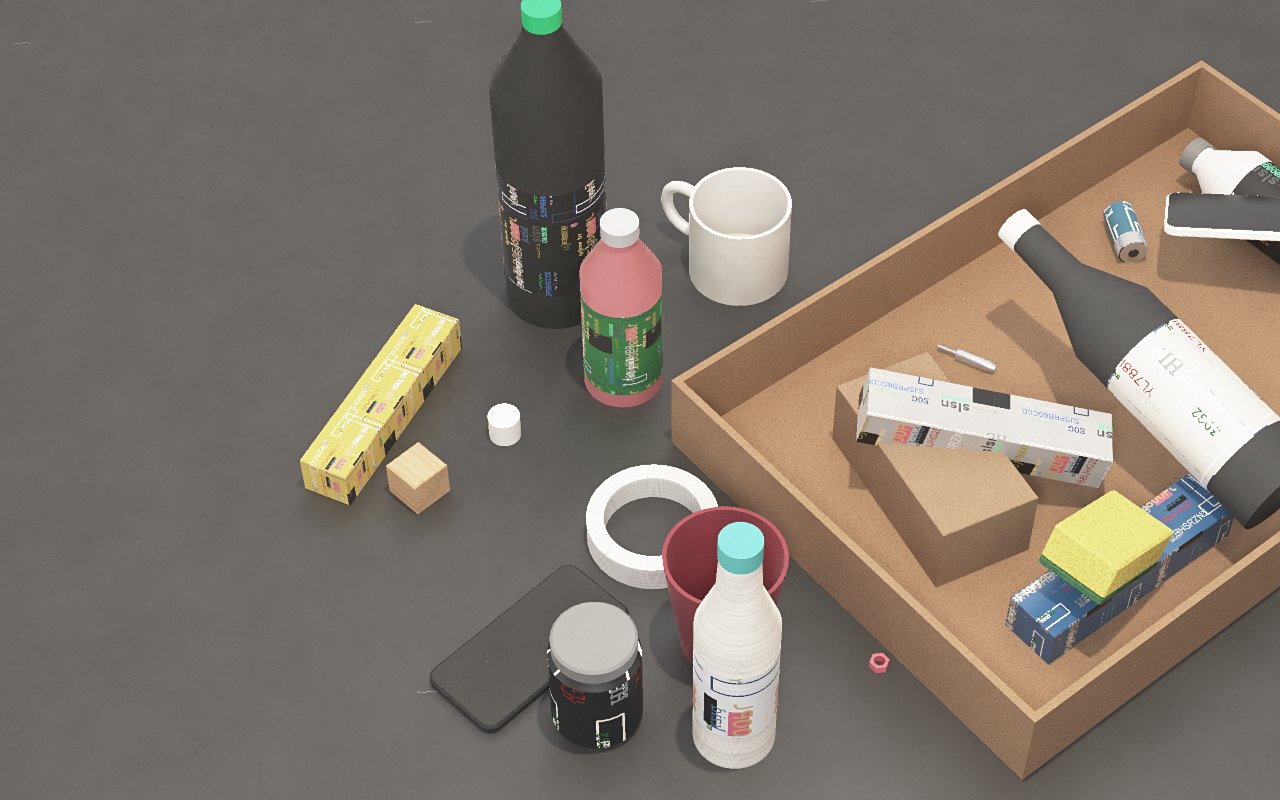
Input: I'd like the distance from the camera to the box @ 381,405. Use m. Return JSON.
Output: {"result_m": 1.80}
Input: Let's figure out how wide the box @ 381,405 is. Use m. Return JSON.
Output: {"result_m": 0.05}
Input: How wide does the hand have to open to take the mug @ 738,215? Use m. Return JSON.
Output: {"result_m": 0.09}
